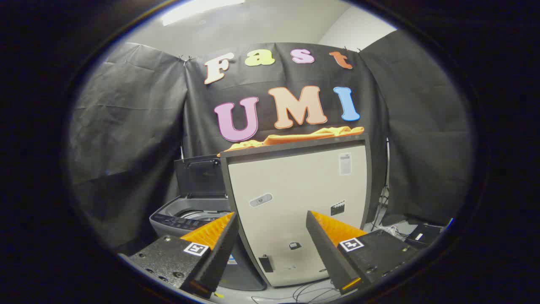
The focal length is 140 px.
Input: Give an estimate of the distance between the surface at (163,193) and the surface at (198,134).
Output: approximately 18.9 inches
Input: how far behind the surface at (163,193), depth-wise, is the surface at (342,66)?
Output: approximately 7.8 inches
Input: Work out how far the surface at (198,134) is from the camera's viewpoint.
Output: approximately 31.8 inches
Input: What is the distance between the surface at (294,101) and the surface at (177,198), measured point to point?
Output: approximately 35.2 inches
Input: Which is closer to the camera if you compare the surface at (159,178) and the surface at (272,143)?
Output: the surface at (272,143)
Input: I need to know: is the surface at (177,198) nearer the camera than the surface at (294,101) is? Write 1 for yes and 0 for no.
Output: 1
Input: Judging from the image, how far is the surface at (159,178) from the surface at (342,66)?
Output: approximately 59.2 inches
